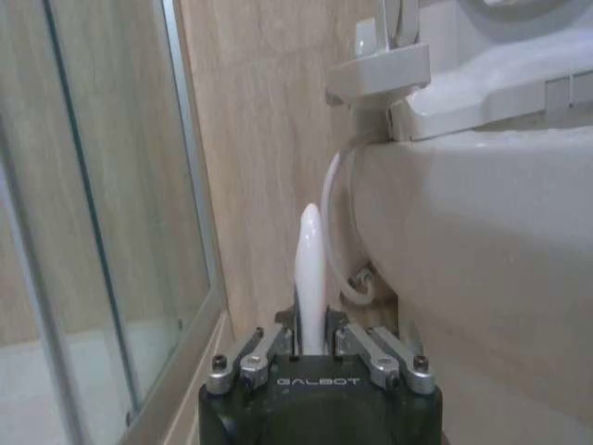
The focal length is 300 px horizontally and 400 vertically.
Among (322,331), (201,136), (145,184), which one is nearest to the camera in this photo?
(322,331)

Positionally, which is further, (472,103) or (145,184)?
(145,184)

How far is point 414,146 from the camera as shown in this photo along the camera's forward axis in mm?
375

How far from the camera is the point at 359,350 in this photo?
14.2 cm

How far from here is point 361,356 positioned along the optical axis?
5.41 inches

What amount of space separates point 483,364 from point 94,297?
1.659 ft

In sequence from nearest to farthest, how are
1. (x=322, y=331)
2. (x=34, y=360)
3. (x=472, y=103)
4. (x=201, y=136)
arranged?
(x=322, y=331), (x=34, y=360), (x=472, y=103), (x=201, y=136)

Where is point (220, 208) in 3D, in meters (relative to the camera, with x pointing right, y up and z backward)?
(-0.211, 0.036, -0.811)

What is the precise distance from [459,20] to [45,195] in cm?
55.5

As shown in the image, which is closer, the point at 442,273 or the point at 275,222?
the point at 442,273

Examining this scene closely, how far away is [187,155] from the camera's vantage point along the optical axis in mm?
699

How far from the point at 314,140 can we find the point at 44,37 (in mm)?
540

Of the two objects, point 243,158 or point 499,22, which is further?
point 243,158

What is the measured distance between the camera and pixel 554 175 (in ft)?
0.718

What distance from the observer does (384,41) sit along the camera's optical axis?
49.3cm

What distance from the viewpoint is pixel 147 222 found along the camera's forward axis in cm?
56.0

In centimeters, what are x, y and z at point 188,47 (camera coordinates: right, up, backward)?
(-26.9, 32.3, -72.8)

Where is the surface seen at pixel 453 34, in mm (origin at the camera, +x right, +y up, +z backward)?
(213, 199, -418)

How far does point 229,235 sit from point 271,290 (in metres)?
0.163

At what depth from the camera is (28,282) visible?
330mm

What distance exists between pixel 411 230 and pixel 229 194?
53.0 cm

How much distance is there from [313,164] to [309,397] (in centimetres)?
70.5

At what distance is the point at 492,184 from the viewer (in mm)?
265
